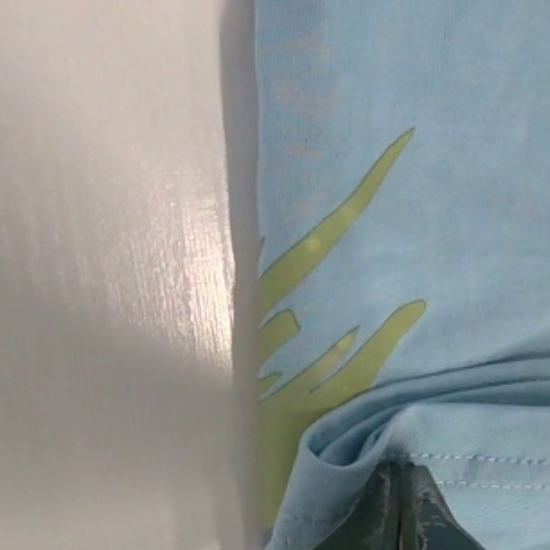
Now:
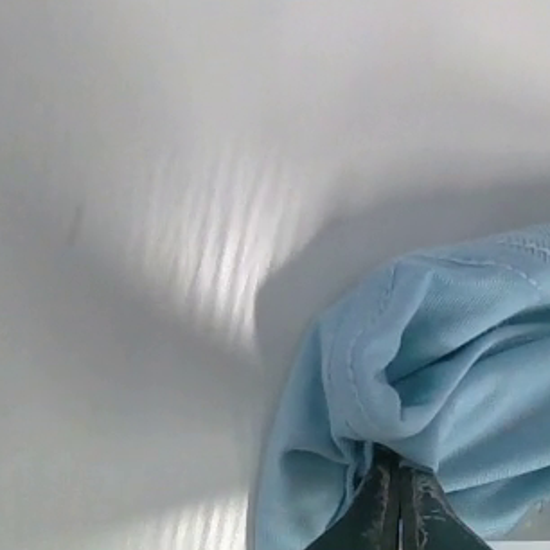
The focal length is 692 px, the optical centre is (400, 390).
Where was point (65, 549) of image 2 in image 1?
out of view
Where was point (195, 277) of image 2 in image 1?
out of view
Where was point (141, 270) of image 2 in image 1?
out of view
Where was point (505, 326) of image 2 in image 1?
out of view
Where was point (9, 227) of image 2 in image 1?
out of view
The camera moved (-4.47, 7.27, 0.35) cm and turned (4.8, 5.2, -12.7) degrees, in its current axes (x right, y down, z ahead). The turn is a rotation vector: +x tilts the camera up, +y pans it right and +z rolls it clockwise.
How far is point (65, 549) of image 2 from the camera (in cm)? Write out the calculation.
Match in image 1: out of view, so can't triangulate
Depth ≈ 12.0 cm
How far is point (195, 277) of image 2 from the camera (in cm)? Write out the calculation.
Match in image 1: out of view, so can't triangulate
Depth ≈ 11.6 cm
